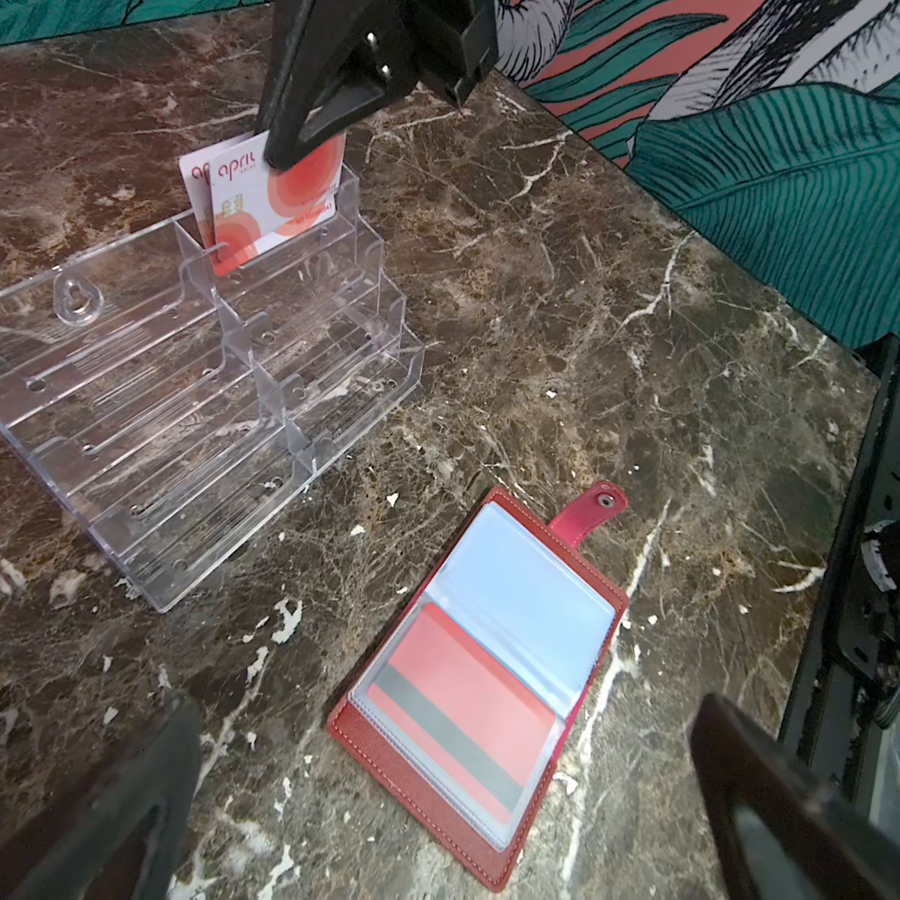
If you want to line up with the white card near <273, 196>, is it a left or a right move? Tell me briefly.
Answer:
It's left for the white card near <273, 196>.
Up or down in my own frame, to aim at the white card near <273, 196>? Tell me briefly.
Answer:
Camera frame says up.
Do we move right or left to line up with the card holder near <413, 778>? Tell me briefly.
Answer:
Left, that's it.
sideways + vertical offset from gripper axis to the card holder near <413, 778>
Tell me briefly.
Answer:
Move 0.4 inches left and 5.8 inches down.
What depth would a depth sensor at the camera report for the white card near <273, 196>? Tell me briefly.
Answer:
9.8 inches from the camera.
